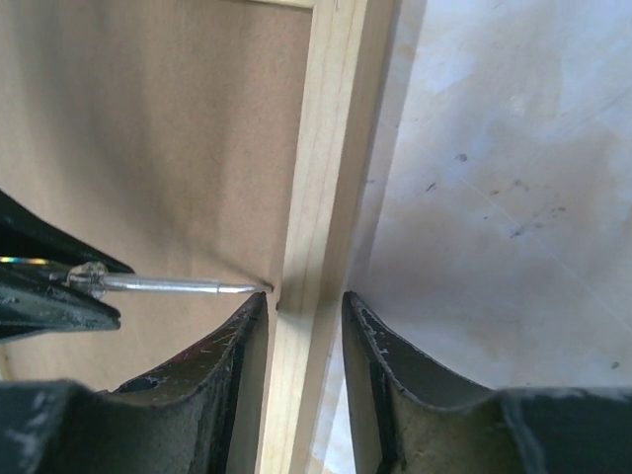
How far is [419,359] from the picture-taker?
0.285 feet

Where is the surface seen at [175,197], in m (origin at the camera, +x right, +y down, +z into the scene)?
(-0.059, -0.016, 0.180)

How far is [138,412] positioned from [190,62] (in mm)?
139

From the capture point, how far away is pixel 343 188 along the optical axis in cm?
12.9

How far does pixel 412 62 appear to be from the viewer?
4.46 inches

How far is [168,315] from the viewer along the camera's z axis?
0.698 feet

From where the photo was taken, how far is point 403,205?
0.13 meters

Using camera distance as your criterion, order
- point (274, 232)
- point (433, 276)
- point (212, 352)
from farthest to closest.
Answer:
point (274, 232)
point (433, 276)
point (212, 352)

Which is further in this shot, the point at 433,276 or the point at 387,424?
the point at 433,276

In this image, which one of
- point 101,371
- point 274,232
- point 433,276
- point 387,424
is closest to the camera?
point 387,424

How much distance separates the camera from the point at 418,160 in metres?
0.12

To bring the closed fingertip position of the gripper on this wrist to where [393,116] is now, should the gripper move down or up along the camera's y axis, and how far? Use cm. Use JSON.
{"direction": "up", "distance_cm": 5.6}

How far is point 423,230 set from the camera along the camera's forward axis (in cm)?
12.6

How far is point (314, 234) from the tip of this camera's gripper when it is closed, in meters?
0.03

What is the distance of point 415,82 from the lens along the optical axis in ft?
0.38

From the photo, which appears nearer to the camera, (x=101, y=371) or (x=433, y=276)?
(x=433, y=276)

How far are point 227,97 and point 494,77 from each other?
8.7cm

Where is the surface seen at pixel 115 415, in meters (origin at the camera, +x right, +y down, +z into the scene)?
(-0.019, 0.017, 0.040)

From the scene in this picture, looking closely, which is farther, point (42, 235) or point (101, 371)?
point (101, 371)

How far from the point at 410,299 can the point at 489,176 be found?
0.152 ft

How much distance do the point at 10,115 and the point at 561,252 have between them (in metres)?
0.29

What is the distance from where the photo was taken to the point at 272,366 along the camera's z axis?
7.01 inches

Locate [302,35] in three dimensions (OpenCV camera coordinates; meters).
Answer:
(-0.004, -0.059, 0.125)

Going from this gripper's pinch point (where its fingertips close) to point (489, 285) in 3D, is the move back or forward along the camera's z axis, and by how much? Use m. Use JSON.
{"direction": "back", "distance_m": 0.028}

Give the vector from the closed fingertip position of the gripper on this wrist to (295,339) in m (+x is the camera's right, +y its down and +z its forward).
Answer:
(-0.004, 0.016, 0.007)

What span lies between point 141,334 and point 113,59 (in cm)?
14.1

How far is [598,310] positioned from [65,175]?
245mm
